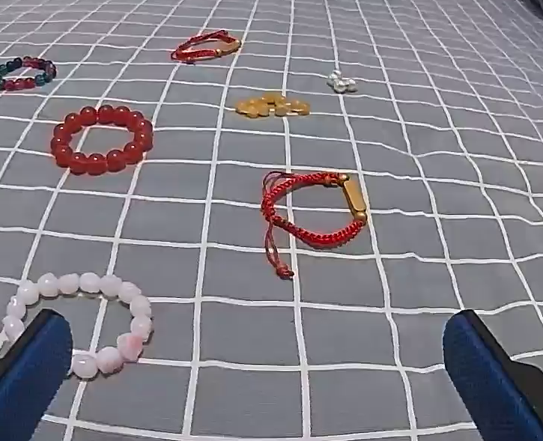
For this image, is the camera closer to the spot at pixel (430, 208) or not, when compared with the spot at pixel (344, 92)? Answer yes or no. yes
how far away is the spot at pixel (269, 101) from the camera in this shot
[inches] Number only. 14.5
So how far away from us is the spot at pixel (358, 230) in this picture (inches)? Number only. 10.8
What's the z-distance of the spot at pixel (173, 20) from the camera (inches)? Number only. 19.8
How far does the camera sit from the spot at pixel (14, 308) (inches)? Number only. 8.1
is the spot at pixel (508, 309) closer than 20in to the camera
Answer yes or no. yes
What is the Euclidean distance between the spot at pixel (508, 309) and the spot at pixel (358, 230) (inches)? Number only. 4.1
